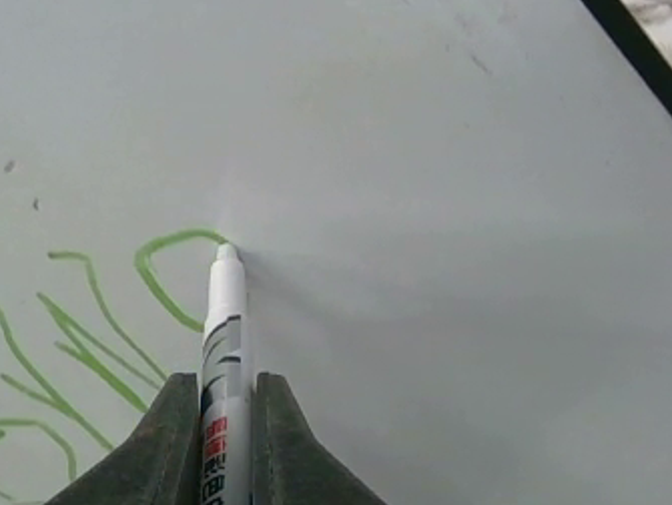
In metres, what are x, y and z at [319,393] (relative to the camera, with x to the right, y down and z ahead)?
(-0.005, 0.038, 0.211)

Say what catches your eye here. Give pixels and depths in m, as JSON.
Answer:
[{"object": "slim grey pen", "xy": [219, 385], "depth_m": 0.132}]

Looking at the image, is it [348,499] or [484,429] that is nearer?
[348,499]

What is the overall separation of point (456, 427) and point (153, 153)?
113 mm

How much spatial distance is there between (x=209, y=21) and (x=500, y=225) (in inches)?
3.18

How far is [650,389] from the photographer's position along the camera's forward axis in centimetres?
21.8

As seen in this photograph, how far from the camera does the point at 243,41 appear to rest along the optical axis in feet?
0.532

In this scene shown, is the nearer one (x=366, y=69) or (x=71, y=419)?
(x=366, y=69)

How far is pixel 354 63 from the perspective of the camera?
166mm

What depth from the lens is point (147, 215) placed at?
0.181 metres

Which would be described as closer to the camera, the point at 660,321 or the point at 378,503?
the point at 378,503

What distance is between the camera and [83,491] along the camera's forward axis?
0.086 meters

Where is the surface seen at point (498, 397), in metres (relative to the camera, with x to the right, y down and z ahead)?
(0.044, 0.040, 0.216)

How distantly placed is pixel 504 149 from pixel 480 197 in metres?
0.012

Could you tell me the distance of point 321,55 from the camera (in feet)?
0.541

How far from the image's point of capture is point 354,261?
19.1 cm

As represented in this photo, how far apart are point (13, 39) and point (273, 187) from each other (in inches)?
2.49

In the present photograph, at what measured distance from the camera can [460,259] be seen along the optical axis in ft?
0.631
